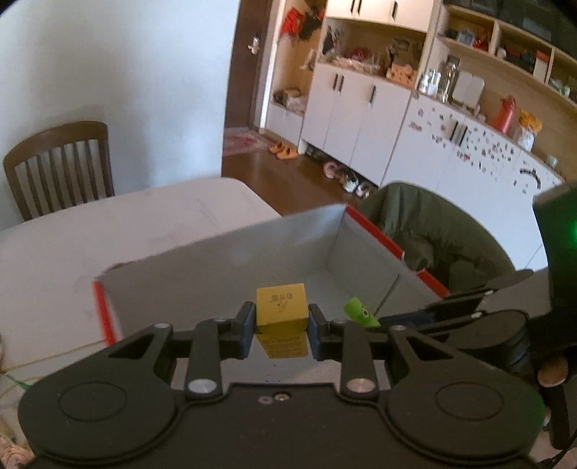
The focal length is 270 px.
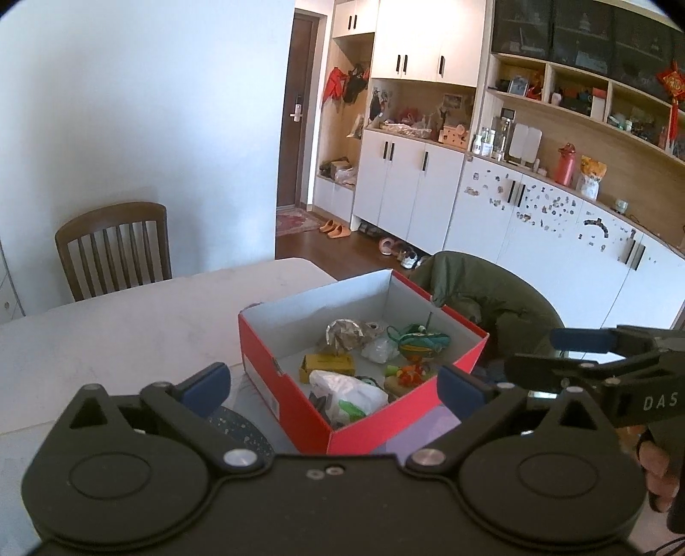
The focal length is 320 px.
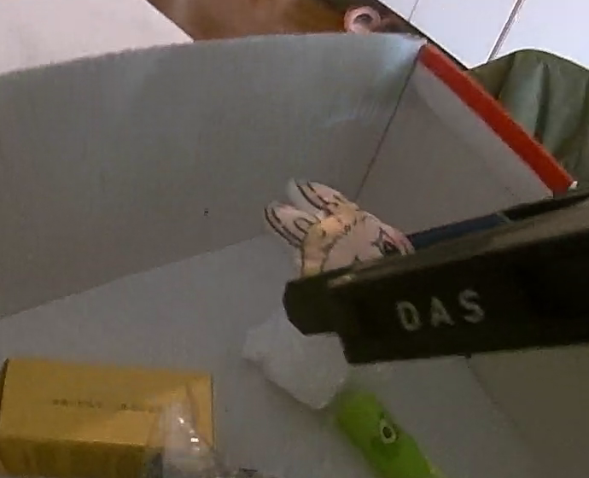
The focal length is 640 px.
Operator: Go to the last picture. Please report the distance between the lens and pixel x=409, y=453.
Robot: 22.9cm from the camera.
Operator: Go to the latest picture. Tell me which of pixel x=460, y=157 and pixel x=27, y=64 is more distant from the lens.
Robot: That would be pixel x=27, y=64.
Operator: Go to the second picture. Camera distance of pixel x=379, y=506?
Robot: Somewhere near 4.6cm.
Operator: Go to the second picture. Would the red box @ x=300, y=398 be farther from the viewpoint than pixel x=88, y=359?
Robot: No
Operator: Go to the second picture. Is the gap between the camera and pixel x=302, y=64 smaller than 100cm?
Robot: No
